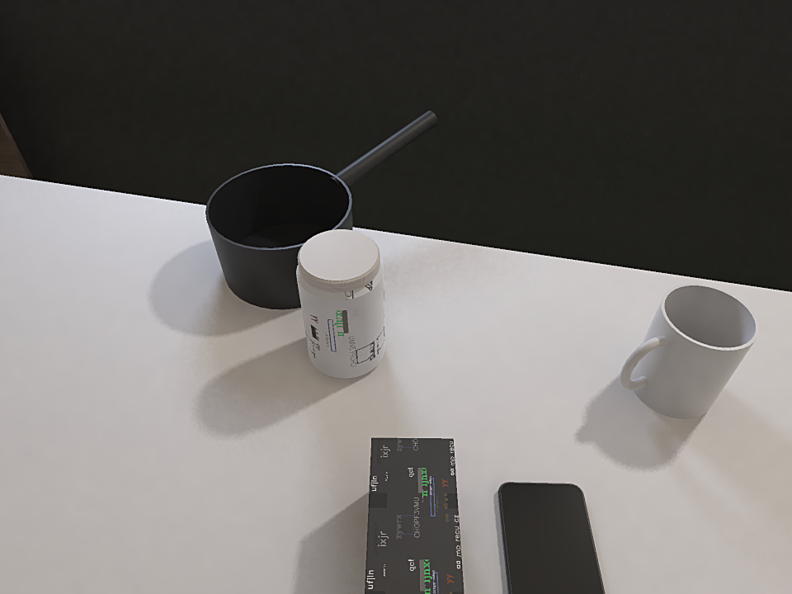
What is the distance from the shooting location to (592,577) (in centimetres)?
47.3

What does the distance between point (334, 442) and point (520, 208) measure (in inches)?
26.18

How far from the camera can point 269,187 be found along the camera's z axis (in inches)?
29.99

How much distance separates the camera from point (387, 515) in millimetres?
428

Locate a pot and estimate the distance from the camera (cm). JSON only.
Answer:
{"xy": [287, 218], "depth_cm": 80.0}

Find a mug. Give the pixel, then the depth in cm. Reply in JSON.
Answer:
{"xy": [686, 362], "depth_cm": 53.7}

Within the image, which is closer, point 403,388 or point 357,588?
point 357,588

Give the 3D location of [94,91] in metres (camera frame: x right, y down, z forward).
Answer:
(-0.577, -0.394, 1.118)

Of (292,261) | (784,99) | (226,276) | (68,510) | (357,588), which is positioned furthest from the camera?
(784,99)

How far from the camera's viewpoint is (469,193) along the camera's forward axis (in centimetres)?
108.6

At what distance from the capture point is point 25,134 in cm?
123.6

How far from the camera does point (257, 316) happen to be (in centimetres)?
68.8

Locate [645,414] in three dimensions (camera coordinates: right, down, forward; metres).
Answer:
(0.253, 0.119, 0.593)

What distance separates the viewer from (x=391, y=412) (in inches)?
23.38

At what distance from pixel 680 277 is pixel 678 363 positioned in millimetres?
233

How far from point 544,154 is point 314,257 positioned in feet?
1.956

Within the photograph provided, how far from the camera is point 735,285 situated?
72.7 centimetres

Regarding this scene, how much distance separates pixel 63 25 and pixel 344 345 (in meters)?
0.882

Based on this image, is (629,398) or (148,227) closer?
(629,398)
